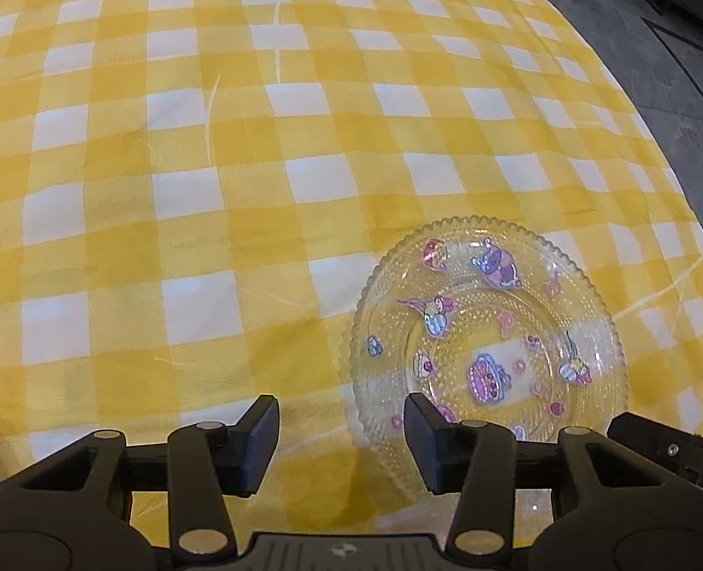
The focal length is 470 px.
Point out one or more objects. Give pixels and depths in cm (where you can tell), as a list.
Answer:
- yellow checked tablecloth (214,155): 22.1 cm
- clear glass plate (485,331)

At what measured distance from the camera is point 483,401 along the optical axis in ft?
0.68

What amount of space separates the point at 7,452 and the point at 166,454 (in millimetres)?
111

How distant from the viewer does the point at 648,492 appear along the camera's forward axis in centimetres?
6.4

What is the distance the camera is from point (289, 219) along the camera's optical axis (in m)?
0.22

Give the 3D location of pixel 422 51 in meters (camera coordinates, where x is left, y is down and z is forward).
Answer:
(-0.050, -0.163, 0.299)

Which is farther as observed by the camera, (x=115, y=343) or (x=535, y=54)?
(x=535, y=54)

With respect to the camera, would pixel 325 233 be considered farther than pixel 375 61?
No

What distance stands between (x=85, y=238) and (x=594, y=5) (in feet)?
6.57

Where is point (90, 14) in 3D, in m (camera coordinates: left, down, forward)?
(0.173, -0.181, 0.241)

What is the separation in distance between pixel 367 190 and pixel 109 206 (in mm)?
126

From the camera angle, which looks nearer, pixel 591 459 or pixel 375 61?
pixel 591 459

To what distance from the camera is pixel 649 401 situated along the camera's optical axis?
23.4cm

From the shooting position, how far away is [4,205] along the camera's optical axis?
7.08 inches

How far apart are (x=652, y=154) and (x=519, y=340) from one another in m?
0.26

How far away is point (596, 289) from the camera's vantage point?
9.97 inches

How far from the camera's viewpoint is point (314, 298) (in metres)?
0.20

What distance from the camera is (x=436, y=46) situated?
1.005 feet
